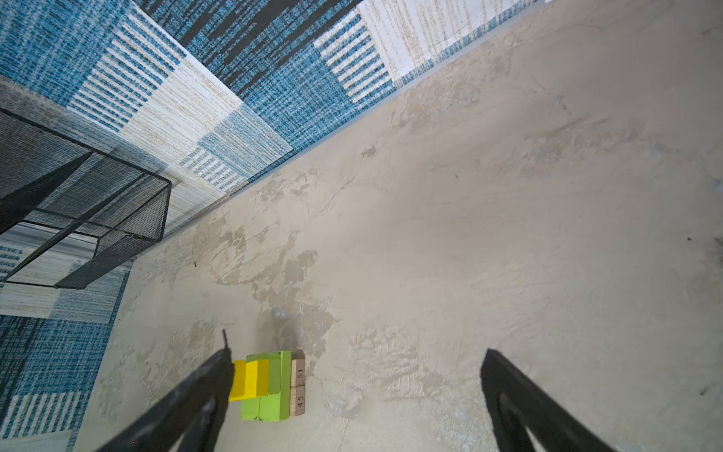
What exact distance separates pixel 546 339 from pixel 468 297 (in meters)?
0.060

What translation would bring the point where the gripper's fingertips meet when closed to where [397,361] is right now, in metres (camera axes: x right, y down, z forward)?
(0.039, 0.072, 0.147)

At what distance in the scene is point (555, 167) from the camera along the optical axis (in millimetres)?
229

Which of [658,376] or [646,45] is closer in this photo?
[658,376]

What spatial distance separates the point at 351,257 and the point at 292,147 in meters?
0.269

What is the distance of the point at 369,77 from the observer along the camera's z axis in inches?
15.34

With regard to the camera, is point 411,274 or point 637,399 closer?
point 637,399

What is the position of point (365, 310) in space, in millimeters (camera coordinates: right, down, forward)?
(9, 89, 278)

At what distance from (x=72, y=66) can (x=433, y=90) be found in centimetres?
47.9

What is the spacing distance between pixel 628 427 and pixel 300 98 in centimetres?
47.0

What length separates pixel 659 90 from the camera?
0.683ft

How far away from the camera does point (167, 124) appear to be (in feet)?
1.383

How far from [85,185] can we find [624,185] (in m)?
0.784

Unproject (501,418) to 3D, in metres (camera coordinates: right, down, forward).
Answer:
(0.047, 0.060, 0.084)

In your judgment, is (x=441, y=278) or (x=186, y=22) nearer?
(x=441, y=278)

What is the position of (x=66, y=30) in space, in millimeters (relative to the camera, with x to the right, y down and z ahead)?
(-348, -216, 305)

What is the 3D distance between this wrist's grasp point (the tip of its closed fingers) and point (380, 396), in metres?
0.178

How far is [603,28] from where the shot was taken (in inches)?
9.83

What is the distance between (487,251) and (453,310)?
59 millimetres

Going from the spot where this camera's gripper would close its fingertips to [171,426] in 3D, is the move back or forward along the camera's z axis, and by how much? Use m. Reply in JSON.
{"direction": "back", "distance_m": 0.030}

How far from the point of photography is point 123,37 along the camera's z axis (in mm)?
317

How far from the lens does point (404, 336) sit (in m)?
0.246

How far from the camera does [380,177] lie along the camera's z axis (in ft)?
1.091

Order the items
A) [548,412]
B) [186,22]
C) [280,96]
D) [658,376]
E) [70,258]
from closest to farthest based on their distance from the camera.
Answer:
1. [548,412]
2. [658,376]
3. [186,22]
4. [280,96]
5. [70,258]

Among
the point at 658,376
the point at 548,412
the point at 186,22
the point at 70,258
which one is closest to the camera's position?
the point at 548,412

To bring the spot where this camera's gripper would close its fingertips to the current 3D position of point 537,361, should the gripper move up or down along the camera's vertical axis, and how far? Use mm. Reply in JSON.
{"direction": "down", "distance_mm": 46}

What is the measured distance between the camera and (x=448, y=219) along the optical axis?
10.41 inches
